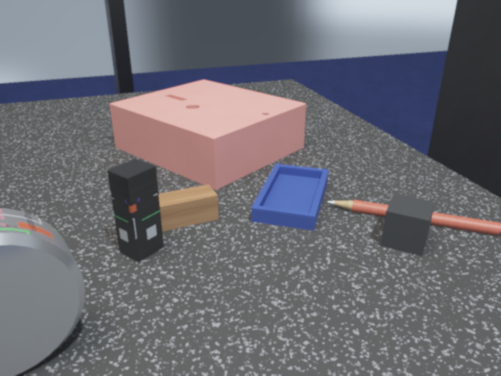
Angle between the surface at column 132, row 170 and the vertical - 88 deg
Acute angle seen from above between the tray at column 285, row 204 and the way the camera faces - 15 deg
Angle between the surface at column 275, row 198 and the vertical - 90 deg
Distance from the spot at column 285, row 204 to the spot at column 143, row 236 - 5.0 inches
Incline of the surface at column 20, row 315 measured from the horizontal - 90 deg
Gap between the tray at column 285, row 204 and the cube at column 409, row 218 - 2.0 inches
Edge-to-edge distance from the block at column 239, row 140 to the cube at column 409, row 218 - 5.9 inches
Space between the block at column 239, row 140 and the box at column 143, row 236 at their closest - 3.7 inches
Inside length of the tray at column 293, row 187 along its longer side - 3.2 inches
